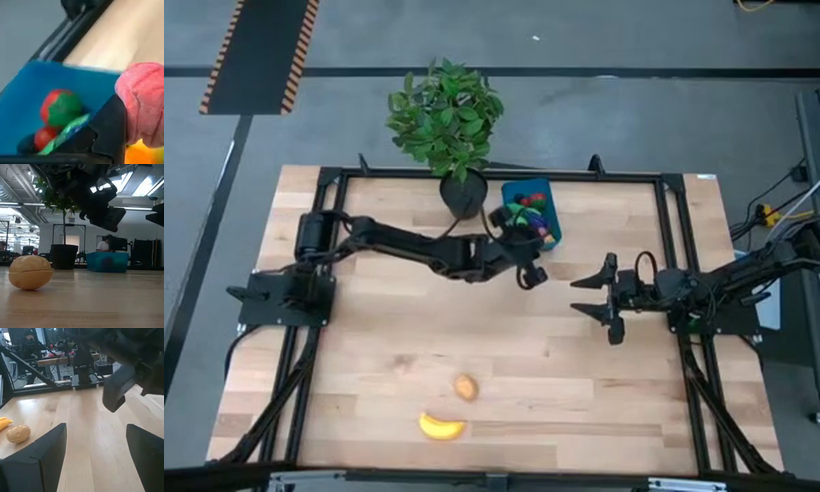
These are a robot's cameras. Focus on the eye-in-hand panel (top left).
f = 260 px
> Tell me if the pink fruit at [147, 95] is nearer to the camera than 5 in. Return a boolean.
true
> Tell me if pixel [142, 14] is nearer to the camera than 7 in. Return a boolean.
false
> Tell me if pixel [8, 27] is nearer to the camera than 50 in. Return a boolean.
false
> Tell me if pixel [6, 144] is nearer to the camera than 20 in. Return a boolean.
true
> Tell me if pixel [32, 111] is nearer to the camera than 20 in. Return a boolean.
true
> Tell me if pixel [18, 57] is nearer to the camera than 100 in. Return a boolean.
true
